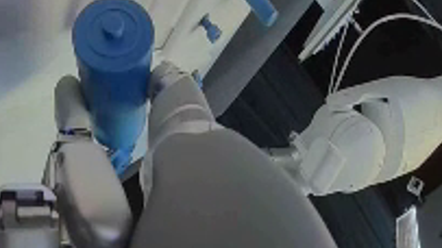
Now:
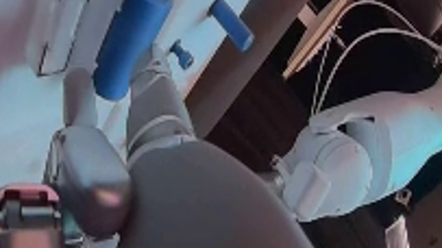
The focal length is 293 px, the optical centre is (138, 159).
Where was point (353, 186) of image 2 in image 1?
[367, 163]
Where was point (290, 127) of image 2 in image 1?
[307, 106]
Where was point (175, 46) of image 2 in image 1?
[204, 20]
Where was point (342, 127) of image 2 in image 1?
[358, 106]
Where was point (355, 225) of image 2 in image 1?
[367, 207]
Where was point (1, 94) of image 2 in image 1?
[51, 54]
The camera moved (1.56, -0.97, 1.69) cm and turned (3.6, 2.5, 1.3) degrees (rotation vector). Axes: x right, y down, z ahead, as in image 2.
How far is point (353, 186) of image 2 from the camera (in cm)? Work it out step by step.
Same point in image 1: (367, 163)
Lens distortion: too large to triangulate
Estimated depth ~ 30.3 cm
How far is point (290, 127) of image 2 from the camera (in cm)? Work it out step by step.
Same point in image 1: (307, 106)
Lens distortion: too large to triangulate
Estimated depth ~ 193.3 cm
